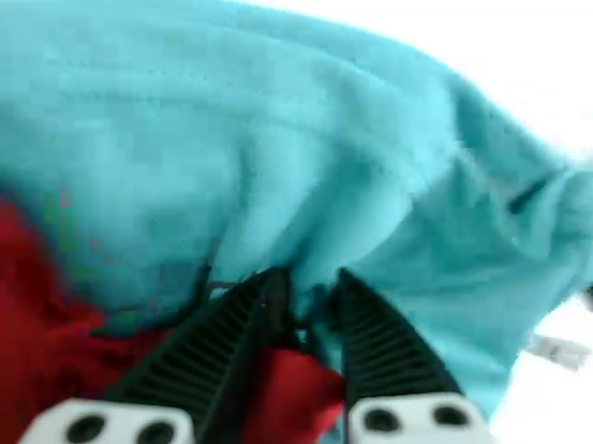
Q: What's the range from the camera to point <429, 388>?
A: around 8.3 cm
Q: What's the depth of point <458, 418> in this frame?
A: around 7.5 cm
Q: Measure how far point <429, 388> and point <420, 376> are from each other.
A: around 0.4 cm
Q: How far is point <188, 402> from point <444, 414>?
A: around 4.8 cm
